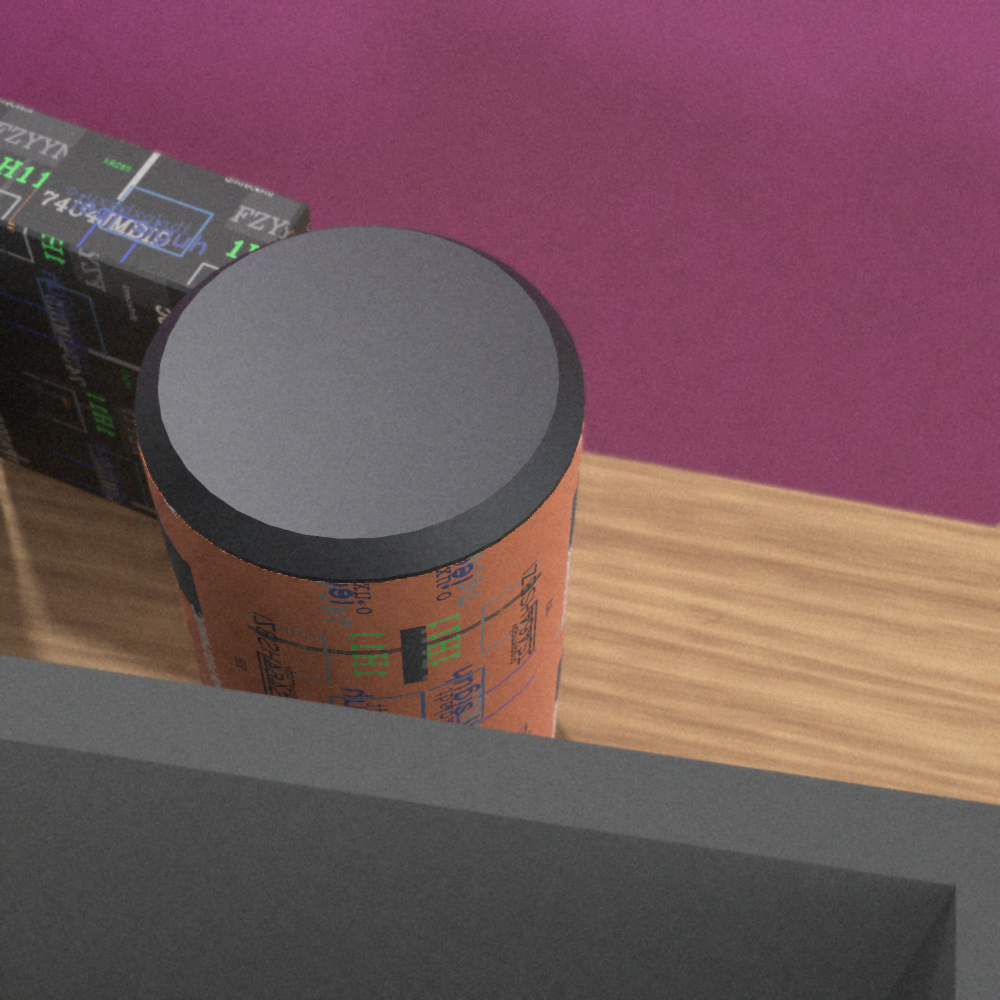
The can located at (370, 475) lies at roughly 23.4 centimetres from the camera.
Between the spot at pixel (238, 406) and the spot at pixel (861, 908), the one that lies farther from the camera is the spot at pixel (238, 406).
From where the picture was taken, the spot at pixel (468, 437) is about 23.8 centimetres away.
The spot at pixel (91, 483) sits 37.4 centimetres from the camera.
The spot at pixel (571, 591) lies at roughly 36.7 centimetres from the camera.
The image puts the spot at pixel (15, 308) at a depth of 32.9 centimetres.
